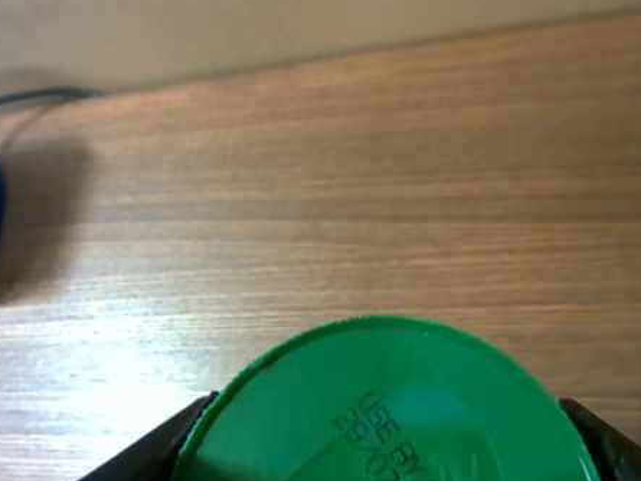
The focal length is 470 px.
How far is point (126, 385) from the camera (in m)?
0.267
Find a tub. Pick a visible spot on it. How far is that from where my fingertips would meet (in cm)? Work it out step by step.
Where the fingertips would meet: at (387, 422), depth ≈ 9.5 cm
Tub: at (386, 424), depth ≈ 7.3 cm
Forward = object depth − fingertip depth = 7.3 − 9.5 = -2.2 cm
Right of the fingertips ≈ 0.0 cm
Down from the fingertips ≈ -0.8 cm
Straight-line distance = √(forward² + right² + down²) = √((-2.2)² + 0.0² + (-0.8)²) = 2.3 cm
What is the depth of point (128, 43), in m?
0.303
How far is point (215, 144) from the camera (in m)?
0.306
